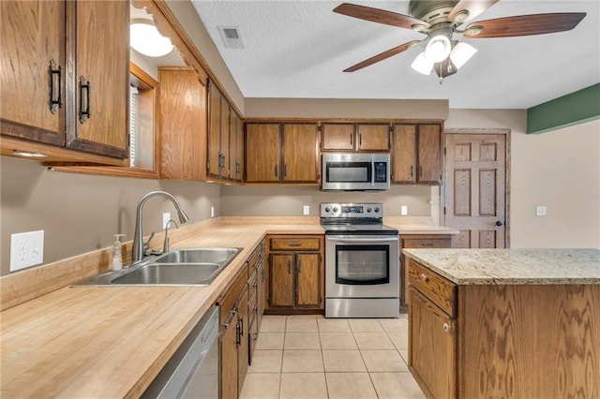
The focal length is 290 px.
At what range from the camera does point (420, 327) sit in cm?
183

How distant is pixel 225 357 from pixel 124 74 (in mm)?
1316

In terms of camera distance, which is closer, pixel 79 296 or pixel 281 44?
pixel 79 296

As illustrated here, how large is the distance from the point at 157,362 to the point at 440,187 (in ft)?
13.0

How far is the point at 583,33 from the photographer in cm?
222

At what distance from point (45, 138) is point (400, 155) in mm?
3417

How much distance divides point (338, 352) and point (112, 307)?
1.96 metres

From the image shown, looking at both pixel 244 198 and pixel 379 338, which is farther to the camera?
pixel 244 198

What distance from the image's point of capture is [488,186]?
4.03 metres

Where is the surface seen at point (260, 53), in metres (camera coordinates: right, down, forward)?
(-0.34, -1.24, 2.50)

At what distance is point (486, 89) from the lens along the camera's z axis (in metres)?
3.33

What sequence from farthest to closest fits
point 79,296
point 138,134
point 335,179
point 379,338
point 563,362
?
1. point 335,179
2. point 379,338
3. point 138,134
4. point 563,362
5. point 79,296

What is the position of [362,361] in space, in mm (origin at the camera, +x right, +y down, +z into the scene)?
(498, 1291, 2338)

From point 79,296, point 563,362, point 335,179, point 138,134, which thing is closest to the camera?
point 79,296

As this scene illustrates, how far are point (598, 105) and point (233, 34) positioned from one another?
3.88 m

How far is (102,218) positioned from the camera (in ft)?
4.94

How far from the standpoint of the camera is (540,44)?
2373mm

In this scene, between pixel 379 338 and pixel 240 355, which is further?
pixel 379 338

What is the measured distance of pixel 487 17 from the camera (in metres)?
2.01

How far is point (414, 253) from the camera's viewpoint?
1892 millimetres

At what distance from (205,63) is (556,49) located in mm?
2853

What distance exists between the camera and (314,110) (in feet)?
12.0

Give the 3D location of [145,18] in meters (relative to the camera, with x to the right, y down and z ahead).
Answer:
(-0.82, -0.96, 1.55)
